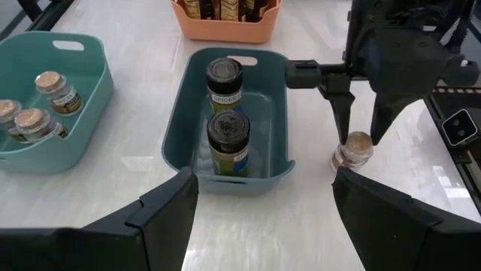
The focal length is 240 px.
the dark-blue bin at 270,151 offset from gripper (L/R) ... right by 0.028 metres
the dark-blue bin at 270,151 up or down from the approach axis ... down
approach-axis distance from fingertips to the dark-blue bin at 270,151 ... 0.223 metres
